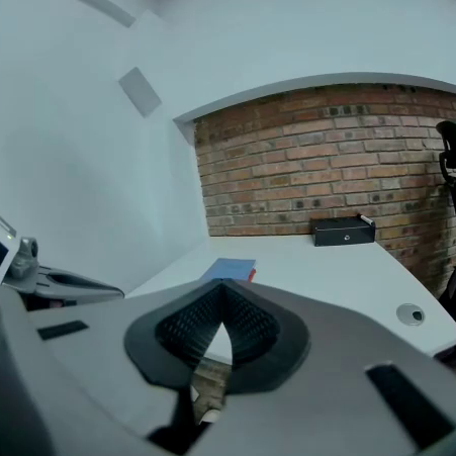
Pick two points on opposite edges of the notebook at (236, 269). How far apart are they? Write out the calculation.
Physical size ≈ 15.9 cm
Edges: (207, 269), (255, 269)
Apparent size = 255 - 207 = 48 px
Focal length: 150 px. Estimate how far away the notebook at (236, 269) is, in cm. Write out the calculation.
Depth = focal length * physical size / apparent size = 150 * 15.9 / 48 = 49.7 cm
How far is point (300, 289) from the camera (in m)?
0.334
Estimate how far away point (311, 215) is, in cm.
66.0
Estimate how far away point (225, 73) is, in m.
0.550
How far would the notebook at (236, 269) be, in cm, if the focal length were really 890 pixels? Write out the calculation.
Depth = focal length * physical size / apparent size = 890 * 15.9 / 48 = 294.8 cm
